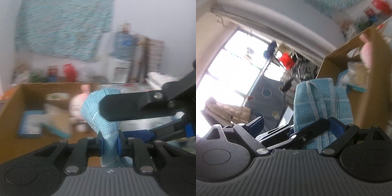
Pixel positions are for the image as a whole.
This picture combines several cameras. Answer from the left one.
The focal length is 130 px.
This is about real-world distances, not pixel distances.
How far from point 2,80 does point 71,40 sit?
1090 mm

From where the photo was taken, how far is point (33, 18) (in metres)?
1.361

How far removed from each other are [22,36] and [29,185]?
198.9 cm

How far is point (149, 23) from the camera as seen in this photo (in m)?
1.668

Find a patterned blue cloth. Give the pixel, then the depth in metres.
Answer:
(64, 25), 1.539 metres

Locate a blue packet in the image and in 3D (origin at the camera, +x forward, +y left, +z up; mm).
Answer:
[31,124], at (365, 218, -83)

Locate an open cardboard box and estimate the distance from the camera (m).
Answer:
[7, 109], 0.301 m

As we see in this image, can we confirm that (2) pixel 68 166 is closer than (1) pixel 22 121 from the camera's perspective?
Yes

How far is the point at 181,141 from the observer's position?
13.52 inches

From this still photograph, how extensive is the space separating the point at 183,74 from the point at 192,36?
0.895m

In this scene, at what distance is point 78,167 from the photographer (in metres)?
0.062

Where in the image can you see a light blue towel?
[98, 116]

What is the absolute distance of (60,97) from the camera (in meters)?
0.452

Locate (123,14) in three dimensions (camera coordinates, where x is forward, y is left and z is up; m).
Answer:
(1.565, -0.348, 1.243)

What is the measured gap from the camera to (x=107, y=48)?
1859 mm

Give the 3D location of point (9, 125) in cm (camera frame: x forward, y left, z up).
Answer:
(30.1, 26.4, -7.5)

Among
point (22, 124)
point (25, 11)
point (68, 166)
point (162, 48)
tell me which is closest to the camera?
point (68, 166)

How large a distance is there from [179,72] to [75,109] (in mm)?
2645

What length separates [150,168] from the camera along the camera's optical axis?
2.23 inches

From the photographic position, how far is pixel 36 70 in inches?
69.72

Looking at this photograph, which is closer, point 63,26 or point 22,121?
point 22,121
